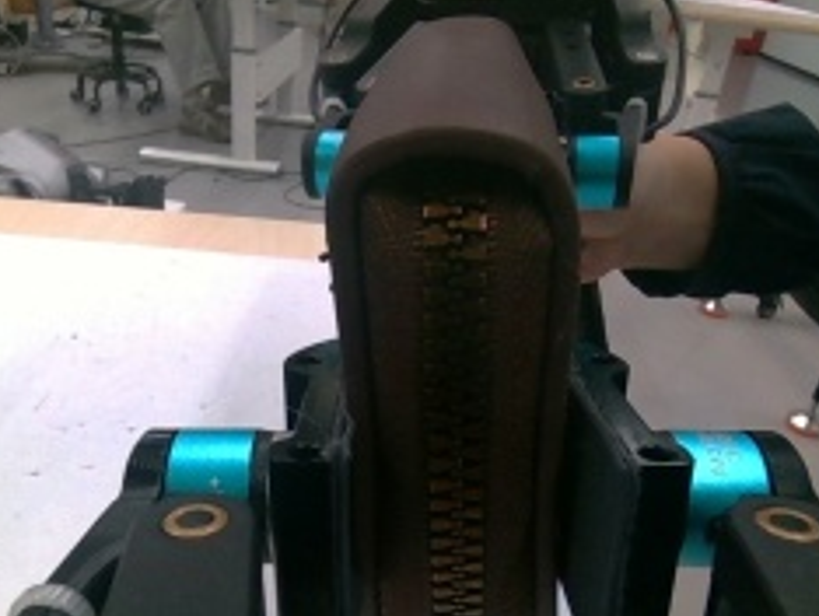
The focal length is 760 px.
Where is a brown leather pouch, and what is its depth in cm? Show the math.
Position in the image: (449, 208)
Edges: (341, 344), (568, 344)
Size in pixels = 568 − 341 = 227 px
Physical size ≈ 2.5 cm
Depth = focal length × physical size / size in pixels = 760 × 2.5 / 227 = 8.4 cm
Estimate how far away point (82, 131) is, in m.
2.784
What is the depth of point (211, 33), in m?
2.857
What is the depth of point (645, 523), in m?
0.080
